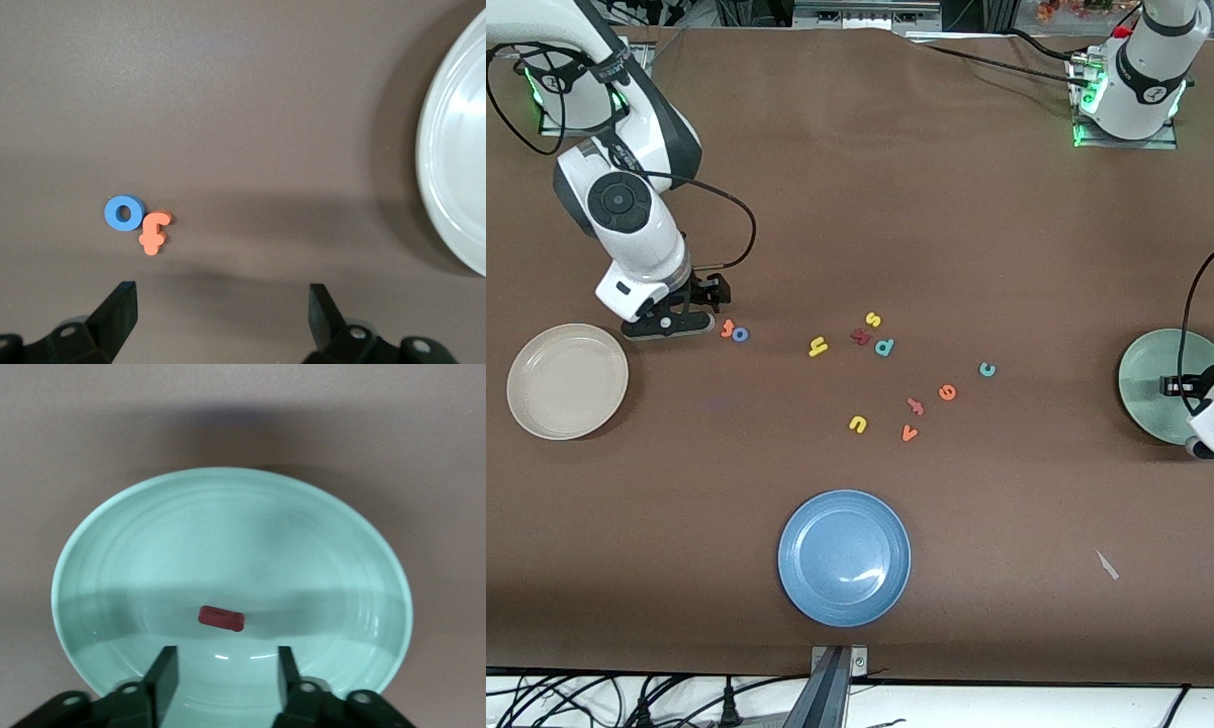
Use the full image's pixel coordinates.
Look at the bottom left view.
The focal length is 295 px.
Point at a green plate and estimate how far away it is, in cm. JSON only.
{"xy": [114, 531], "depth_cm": 14.8}
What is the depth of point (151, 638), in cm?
19.0
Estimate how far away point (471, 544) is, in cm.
16.1
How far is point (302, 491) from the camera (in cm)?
12.6
